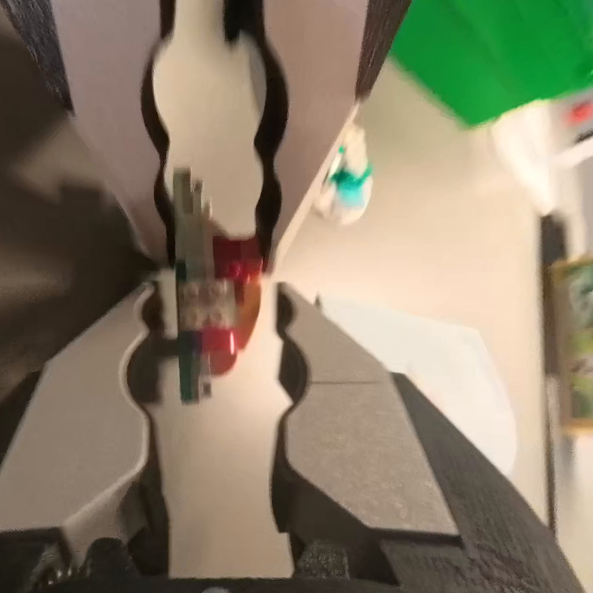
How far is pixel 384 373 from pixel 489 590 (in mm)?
45

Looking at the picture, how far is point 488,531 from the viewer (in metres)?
0.067

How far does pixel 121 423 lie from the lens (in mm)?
74

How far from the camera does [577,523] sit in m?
0.443

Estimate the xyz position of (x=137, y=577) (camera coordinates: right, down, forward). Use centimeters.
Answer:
(-2.2, 3.9, 5.2)

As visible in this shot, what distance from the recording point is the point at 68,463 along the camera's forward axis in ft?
0.213

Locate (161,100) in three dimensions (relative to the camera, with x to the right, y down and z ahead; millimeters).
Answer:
(-58, -82, 174)

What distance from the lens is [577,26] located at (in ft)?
1.069

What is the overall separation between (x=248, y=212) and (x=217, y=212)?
0.019 metres

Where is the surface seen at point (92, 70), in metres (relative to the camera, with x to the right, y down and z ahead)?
(-0.050, -0.054, 0.098)

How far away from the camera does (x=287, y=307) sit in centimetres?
12.1

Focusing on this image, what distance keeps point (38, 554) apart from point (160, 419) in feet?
0.300

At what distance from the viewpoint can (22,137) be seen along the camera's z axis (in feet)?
0.414

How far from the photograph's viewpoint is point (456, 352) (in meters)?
0.302

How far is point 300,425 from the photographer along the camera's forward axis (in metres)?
0.080

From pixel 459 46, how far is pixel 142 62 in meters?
0.305
